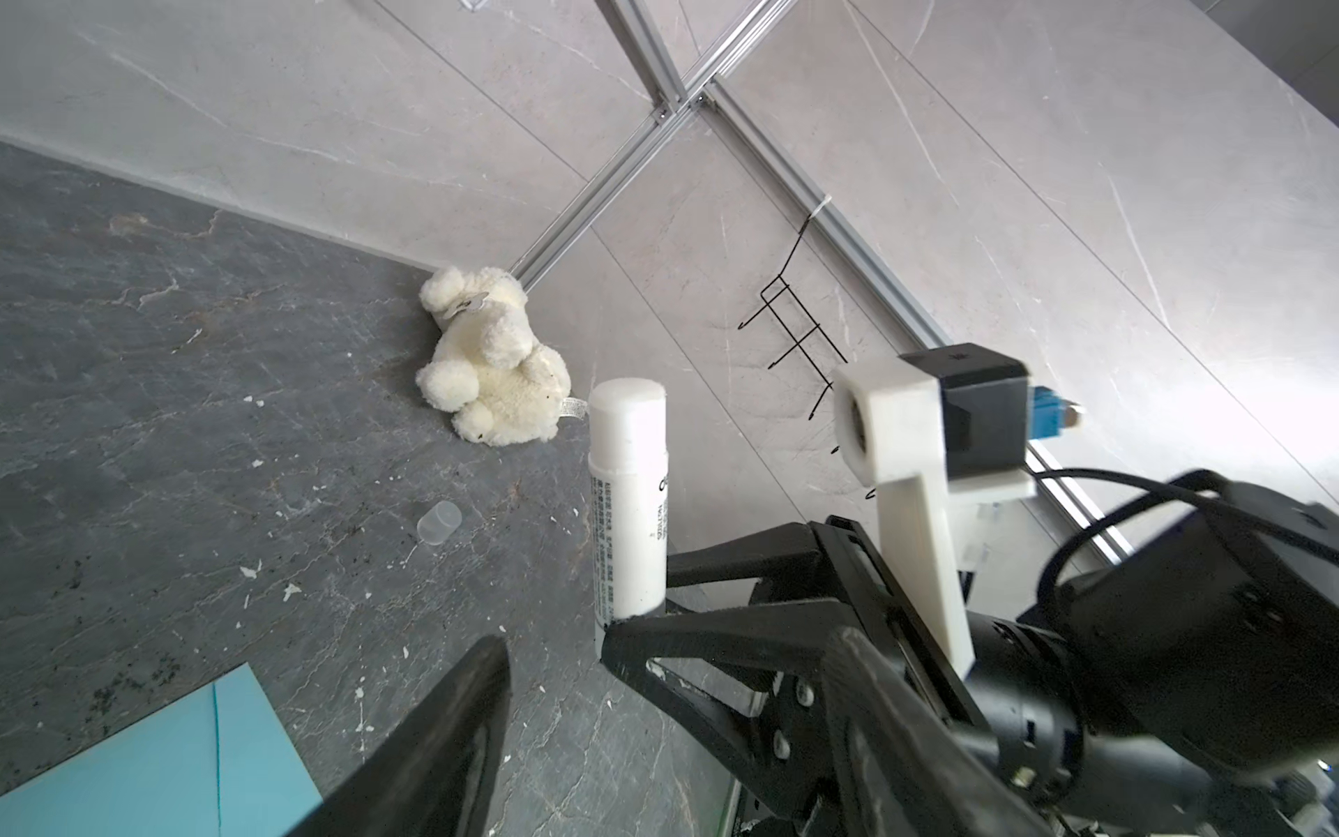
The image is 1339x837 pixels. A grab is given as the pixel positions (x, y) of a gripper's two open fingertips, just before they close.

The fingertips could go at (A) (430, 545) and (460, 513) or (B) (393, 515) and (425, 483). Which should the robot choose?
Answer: A

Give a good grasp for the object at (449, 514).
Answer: [[400, 499], [474, 545]]

